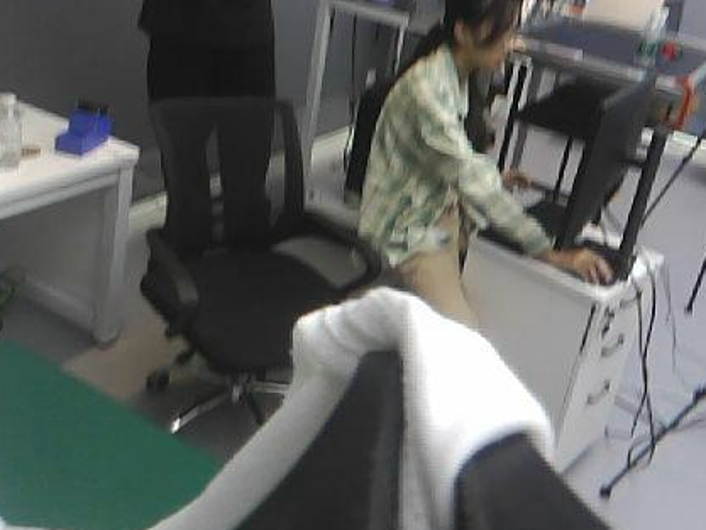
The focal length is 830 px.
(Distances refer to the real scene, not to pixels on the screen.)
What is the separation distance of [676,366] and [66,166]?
2.155 metres

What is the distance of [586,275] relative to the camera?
7.014 feet

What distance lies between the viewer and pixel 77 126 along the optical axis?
7.787 ft

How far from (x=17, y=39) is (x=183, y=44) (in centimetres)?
69.3

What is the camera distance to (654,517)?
2.360 meters

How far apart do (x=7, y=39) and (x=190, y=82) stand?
68.6cm

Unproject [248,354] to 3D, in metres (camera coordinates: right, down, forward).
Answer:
(-0.228, 0.194, 1.881)

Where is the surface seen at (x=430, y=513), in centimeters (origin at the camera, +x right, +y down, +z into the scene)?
(0.8, 2.5, 8.6)

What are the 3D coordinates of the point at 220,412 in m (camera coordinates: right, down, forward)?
(-0.377, 0.421, 2.501)

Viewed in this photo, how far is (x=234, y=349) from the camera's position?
6.207 ft

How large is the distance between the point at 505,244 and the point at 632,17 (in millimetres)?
2008

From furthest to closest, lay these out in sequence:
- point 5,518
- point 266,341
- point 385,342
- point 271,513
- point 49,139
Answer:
1. point 49,139
2. point 266,341
3. point 5,518
4. point 385,342
5. point 271,513

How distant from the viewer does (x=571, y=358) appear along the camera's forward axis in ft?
7.130

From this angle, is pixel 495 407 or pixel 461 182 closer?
pixel 495 407

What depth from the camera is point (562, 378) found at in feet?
7.248

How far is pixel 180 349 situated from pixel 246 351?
3.115 ft

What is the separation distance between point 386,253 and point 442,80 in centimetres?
47.2

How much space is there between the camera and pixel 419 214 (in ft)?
6.960

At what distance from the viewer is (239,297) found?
2.083 metres

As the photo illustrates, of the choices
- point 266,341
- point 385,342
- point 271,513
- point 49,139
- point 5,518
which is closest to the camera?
point 271,513

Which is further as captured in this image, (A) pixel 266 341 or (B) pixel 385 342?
(A) pixel 266 341

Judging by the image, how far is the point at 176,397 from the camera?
100.82 inches

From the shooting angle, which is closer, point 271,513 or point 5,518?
point 271,513
